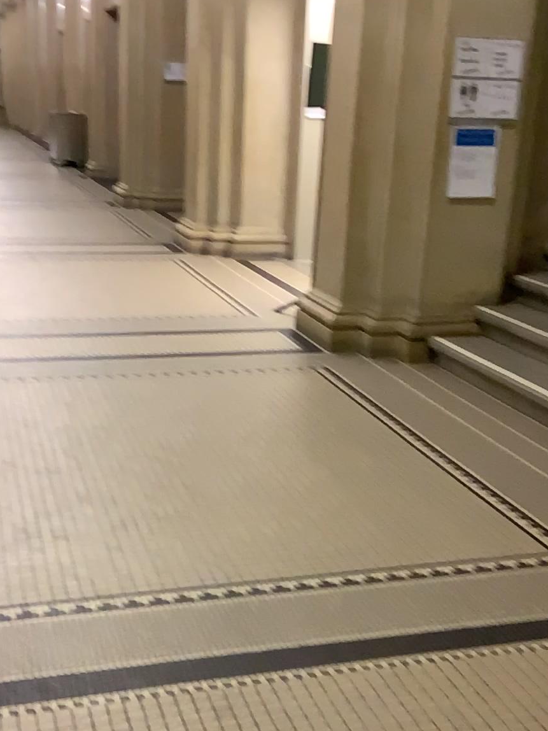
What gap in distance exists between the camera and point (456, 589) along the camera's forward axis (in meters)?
3.26

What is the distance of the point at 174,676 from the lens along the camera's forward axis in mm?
2677

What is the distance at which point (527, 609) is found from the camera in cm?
315

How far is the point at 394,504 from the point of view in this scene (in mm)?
3932

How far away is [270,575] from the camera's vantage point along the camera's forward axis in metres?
3.28

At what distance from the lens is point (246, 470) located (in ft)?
13.8

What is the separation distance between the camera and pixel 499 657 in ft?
9.42

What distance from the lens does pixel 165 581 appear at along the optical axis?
10.5 ft

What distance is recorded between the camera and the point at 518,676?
2.78 m
